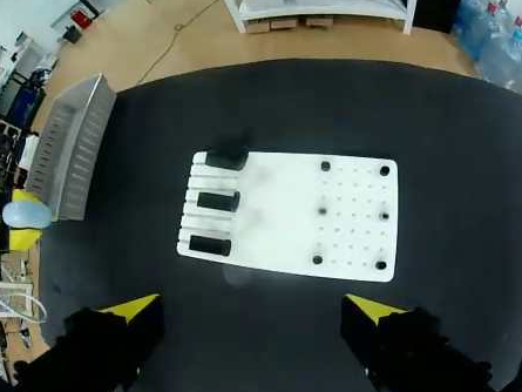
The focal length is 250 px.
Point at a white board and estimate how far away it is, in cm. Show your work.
Location: (302, 214)
Edge pixels: (284, 272), (293, 154)
Span in pixels = sqrt((293 - 284)^2 + (272 - 154)^2) = 118 px
True span: about 15.7 cm
Distance from the camera = focal length * true span / span in pixels = 250 * 15.7 / 118 = 33.3 cm
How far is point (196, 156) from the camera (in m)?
0.370
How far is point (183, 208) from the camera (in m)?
0.365
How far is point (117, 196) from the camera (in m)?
0.408
